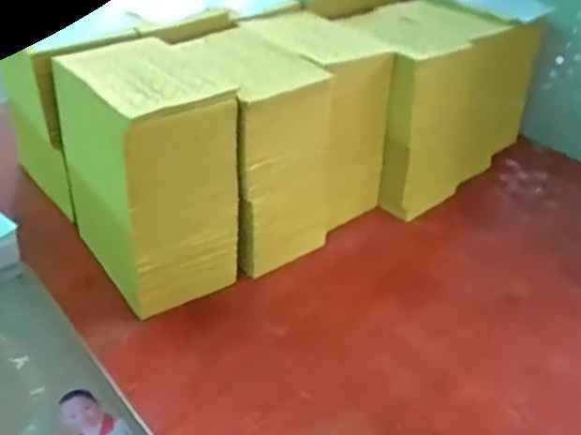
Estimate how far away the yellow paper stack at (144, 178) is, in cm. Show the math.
Edges: (136, 40), (181, 305)
Real span ≈ 27.7 cm
Apparent span = √((181 - 136)² + (305 - 40)²) = 269 px
Focal length ≈ 620 px
Distance = focal length · real span / apparent span = 620 · 27.7 / 269 = 63.8 cm
